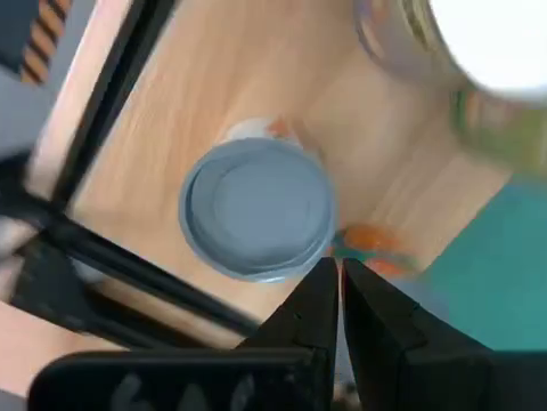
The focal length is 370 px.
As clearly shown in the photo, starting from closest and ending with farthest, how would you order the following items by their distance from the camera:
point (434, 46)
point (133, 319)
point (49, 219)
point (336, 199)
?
1. point (434, 46)
2. point (336, 199)
3. point (49, 219)
4. point (133, 319)

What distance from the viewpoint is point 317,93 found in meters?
0.191

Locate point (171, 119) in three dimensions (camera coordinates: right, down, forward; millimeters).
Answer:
(-53, -45, 199)

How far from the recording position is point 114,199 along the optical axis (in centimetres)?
21.6

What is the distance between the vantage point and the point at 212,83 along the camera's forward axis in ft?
0.627

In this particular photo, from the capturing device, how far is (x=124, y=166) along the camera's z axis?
20.9 centimetres

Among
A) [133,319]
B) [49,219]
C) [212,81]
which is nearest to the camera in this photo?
[212,81]

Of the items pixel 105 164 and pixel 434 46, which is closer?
pixel 434 46

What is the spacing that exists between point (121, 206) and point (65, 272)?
84 millimetres

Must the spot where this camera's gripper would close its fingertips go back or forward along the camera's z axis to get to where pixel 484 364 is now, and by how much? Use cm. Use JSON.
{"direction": "back", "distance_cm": 7.4}

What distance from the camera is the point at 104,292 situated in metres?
0.294

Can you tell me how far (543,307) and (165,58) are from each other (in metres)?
0.338

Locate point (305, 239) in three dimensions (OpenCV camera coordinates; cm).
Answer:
(1.5, 1.5, 16.2)

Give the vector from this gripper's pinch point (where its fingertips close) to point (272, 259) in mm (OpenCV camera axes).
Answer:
(-20, 4, 61)

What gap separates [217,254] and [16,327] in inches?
9.63

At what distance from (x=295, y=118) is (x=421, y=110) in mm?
67

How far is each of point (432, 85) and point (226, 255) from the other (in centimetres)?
13.6

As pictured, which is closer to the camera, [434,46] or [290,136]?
[434,46]

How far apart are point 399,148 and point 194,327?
0.215 meters

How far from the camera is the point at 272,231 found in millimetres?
163

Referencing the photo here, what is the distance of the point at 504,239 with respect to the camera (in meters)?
0.268

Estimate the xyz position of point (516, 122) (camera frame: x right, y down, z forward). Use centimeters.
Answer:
(9.5, -3.2, 13.6)

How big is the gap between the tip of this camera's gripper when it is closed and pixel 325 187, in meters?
0.052

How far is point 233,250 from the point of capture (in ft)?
0.551

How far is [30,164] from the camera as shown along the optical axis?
0.866ft

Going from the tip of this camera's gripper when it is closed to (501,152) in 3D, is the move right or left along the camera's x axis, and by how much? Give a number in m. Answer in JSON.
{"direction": "right", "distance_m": 0.081}
